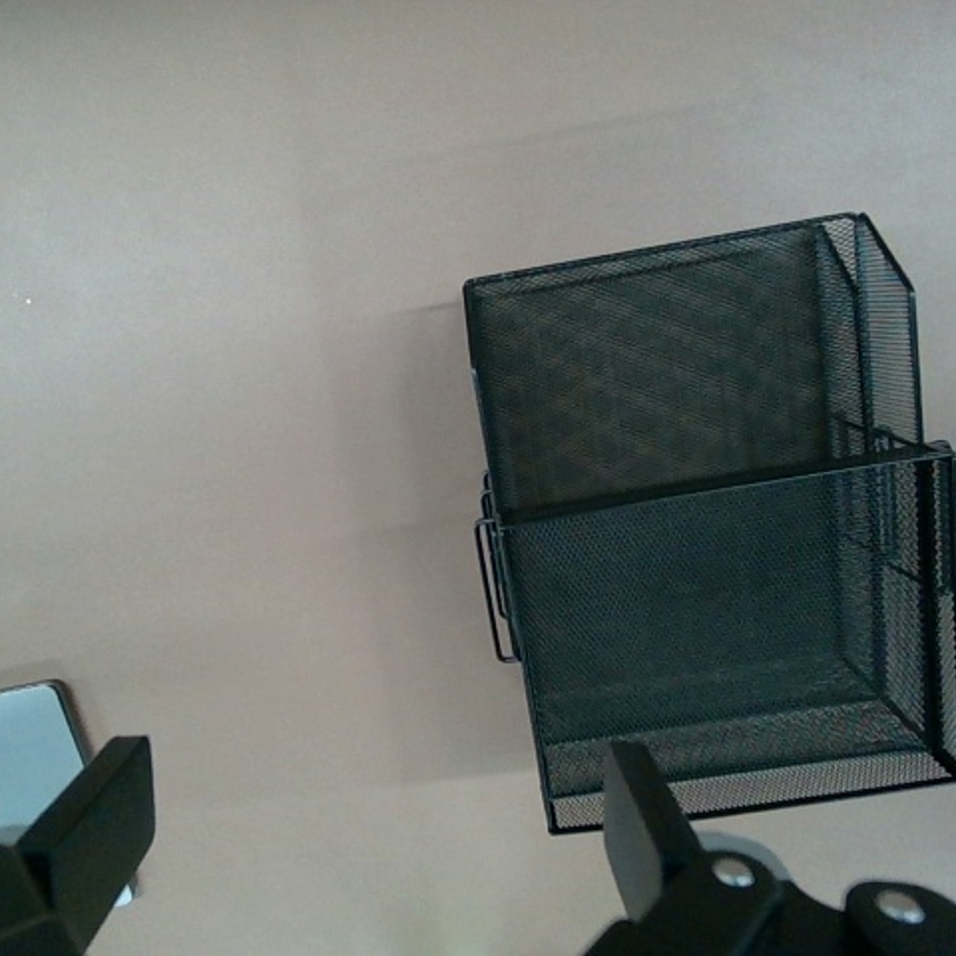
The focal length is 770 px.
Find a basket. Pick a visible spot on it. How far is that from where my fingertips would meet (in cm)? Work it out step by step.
Where the fingertips would meet: at (386, 761), depth ≈ 16.4 cm
Basket: at (717, 528), depth ≈ 57.3 cm
Forward = object depth - fingertip depth = 57.3 - 16.4 = 40.9 cm
Right of the fingertips ≈ 22.0 cm
Down from the fingertips ≈ -2.4 cm
Total distance = √(forward² + right² + down²) = √(40.9² + 22.0² + (-2.4)²) = 46.5 cm
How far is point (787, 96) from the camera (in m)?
0.51
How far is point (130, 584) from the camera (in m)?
0.60
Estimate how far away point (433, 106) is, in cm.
52.0
